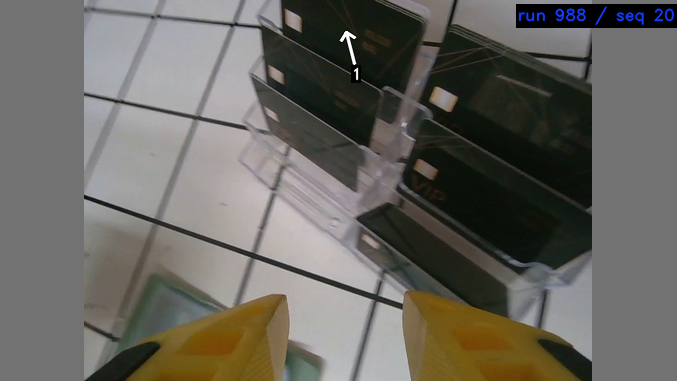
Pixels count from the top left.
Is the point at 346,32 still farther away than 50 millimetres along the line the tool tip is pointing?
Yep.
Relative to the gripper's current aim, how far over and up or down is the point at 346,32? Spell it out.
Right: two millimetres, up: seventy-five millimetres.
